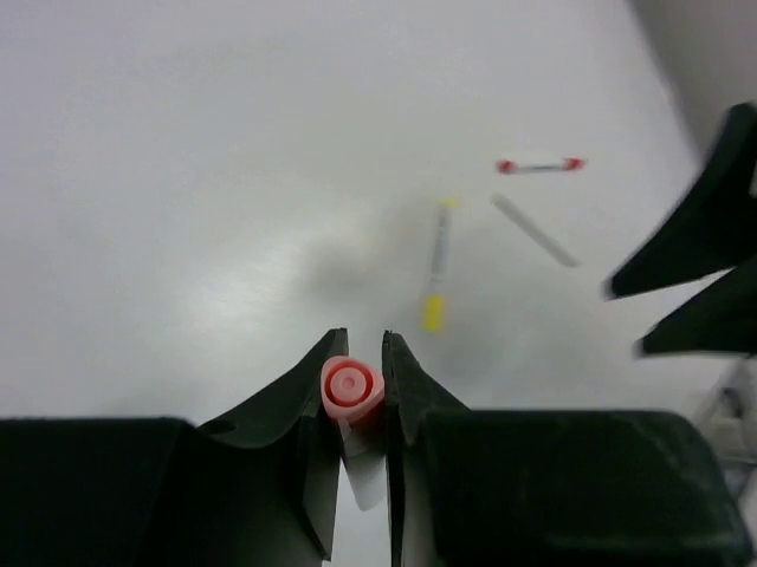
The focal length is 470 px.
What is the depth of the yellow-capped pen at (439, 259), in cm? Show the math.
Physical span: about 12.3 cm
Endpoints: (431, 332), (446, 199)
Span in the image = sqrt((446 - 431)^2 + (332 - 199)^2) = 134 px
Depth = focal length * physical span / span in the image = 470 * 12.3 / 134 = 43.1 cm
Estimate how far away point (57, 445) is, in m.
0.033
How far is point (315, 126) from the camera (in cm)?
37.5
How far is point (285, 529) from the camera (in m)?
0.066
